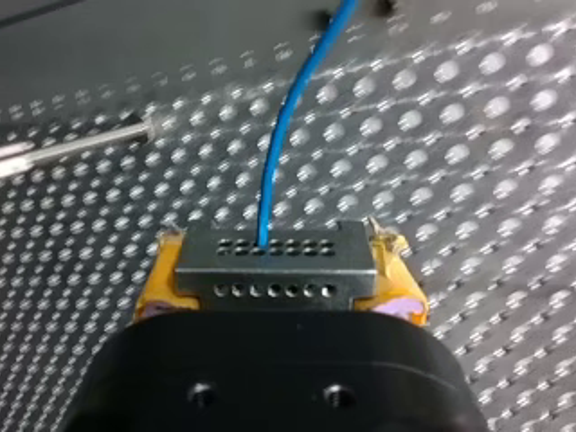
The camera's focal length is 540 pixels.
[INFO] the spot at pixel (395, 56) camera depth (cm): 26.7
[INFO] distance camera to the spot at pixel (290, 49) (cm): 28.4
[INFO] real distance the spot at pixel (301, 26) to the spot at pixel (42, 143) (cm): 20.2
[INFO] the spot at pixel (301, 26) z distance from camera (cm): 27.8
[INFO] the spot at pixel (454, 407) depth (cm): 7.3
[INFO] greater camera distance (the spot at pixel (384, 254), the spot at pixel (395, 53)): spot at pixel (395, 53)
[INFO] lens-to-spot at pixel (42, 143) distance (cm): 36.7
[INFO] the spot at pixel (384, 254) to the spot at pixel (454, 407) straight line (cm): 5.5
